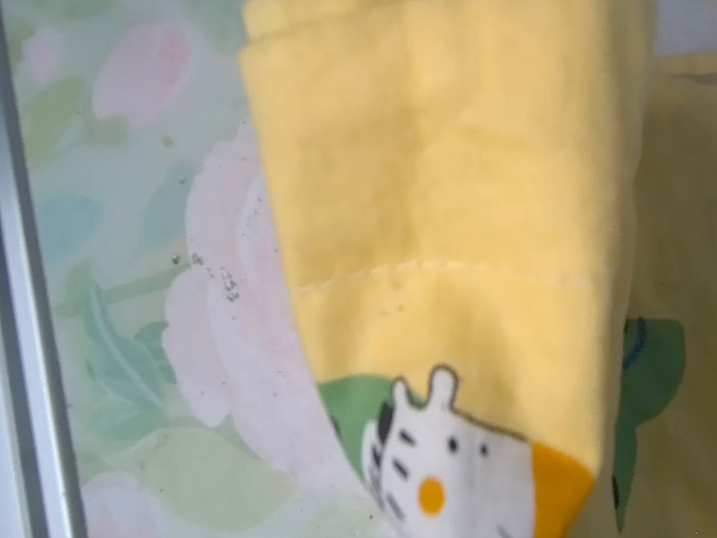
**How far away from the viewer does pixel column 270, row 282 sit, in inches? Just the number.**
7.4

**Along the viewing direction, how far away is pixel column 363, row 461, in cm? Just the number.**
8.1

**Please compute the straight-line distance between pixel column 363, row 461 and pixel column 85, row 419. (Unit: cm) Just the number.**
16.5

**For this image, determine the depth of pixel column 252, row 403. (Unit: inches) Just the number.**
7.4

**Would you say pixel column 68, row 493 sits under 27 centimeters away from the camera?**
Yep

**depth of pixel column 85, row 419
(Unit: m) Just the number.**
0.213

